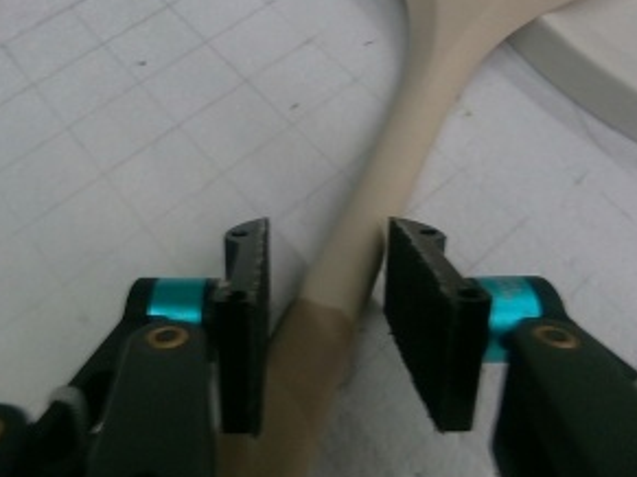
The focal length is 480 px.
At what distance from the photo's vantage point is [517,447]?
66mm

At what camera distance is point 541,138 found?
132 mm

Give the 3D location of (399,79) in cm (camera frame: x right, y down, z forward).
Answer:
(2.3, -4.5, 13.7)

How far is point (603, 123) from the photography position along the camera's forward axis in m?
0.135

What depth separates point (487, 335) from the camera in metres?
0.068

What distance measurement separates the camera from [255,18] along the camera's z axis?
0.144 m

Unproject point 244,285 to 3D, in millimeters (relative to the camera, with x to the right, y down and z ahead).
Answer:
(-11, 7, 70)

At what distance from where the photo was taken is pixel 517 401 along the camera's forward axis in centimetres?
6.5

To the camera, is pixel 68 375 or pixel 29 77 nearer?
pixel 68 375

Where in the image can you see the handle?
(386, 178)

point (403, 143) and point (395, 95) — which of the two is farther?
point (395, 95)

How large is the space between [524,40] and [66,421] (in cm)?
14.6

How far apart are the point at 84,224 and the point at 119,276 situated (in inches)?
0.69

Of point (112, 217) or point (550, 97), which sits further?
point (550, 97)

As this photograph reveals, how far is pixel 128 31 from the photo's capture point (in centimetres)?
14.0

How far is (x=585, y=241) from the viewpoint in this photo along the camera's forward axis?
121 mm

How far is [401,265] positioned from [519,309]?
2.1 cm

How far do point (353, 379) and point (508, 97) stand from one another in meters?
0.089
